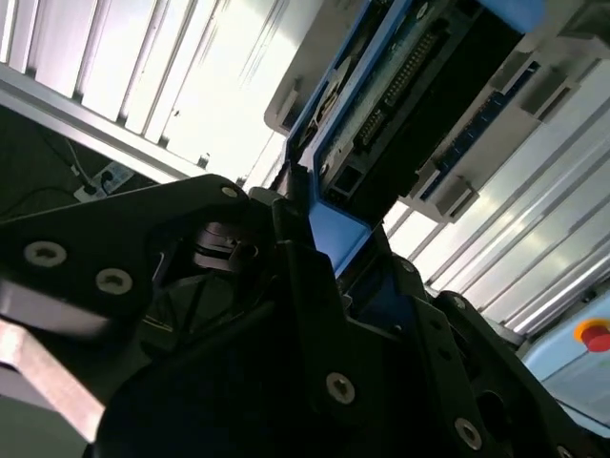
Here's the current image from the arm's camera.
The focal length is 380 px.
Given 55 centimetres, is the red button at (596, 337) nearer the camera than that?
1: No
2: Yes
2

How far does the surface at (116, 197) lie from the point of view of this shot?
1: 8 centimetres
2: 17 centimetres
1

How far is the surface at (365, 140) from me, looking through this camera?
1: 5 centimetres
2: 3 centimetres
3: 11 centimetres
3

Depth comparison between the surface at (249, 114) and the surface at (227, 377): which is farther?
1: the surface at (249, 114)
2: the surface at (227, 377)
1

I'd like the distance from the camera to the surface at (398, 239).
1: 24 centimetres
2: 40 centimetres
2

